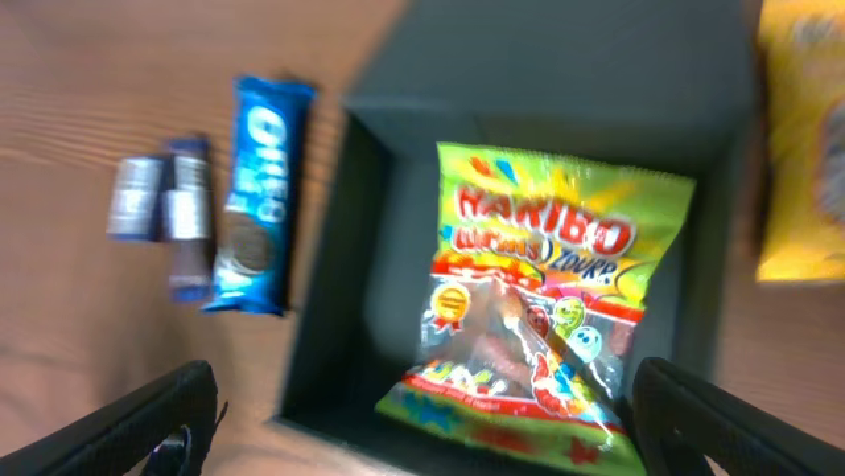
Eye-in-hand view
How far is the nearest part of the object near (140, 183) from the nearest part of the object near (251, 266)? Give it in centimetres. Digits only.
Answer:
9.6
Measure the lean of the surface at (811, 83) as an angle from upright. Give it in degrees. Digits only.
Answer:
63
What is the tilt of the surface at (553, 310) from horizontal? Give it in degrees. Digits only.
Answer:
6
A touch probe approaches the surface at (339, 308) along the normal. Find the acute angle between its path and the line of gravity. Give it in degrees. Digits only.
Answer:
89
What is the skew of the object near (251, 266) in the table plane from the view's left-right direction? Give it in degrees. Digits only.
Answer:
87
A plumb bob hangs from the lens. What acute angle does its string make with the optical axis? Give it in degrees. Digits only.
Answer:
22
